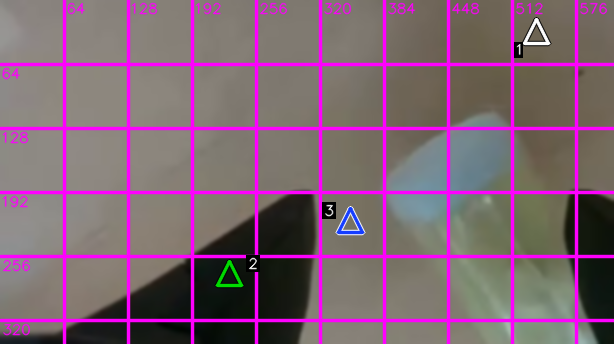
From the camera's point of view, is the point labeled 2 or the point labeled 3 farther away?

point labeled 3

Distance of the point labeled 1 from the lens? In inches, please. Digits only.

4

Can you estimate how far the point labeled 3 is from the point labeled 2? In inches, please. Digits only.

2

